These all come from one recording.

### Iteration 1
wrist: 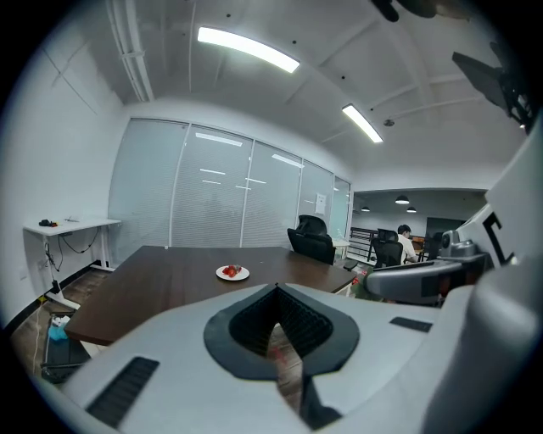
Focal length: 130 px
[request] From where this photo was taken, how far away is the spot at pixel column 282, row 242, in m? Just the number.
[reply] 2.40
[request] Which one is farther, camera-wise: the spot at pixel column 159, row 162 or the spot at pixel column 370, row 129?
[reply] spot at pixel column 370, row 129
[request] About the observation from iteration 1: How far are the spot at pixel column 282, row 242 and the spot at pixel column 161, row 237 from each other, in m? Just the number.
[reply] 2.02
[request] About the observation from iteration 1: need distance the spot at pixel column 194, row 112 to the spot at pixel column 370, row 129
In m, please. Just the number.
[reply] 3.05

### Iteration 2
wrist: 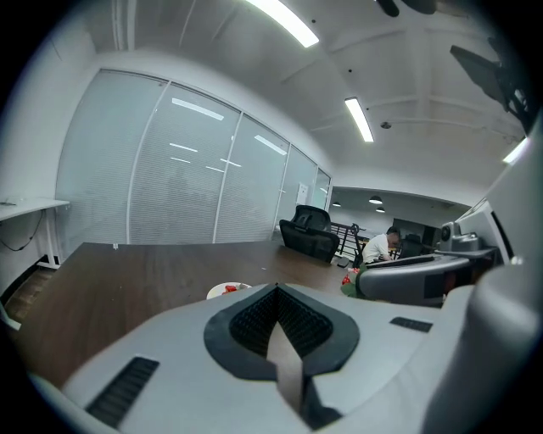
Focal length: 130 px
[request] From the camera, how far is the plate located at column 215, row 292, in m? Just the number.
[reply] 0.32

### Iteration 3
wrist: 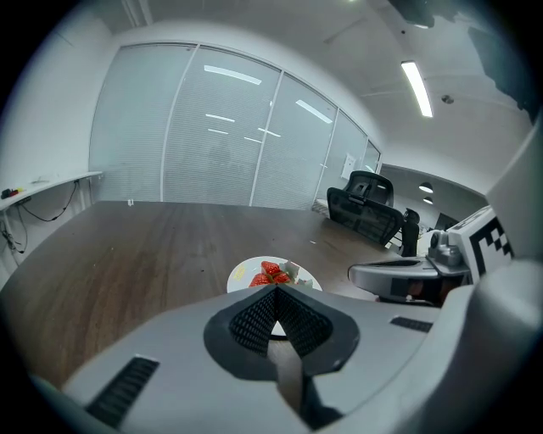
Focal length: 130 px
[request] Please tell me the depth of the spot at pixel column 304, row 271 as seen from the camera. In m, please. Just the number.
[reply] 0.24
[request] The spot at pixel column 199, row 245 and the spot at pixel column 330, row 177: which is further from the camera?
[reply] spot at pixel column 330, row 177
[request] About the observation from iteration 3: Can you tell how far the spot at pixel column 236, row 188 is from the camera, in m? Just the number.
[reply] 1.52
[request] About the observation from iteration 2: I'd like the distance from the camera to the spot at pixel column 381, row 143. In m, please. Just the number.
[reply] 2.50
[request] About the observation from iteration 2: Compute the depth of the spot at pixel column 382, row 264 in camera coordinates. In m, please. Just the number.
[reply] 0.12
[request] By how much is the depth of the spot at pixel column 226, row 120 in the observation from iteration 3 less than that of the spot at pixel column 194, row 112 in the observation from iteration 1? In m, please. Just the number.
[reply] 0.41
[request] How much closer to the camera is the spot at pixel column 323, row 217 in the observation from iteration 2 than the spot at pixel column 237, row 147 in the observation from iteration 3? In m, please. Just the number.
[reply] 0.46
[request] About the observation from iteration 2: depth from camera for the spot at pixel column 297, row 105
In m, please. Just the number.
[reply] 2.21
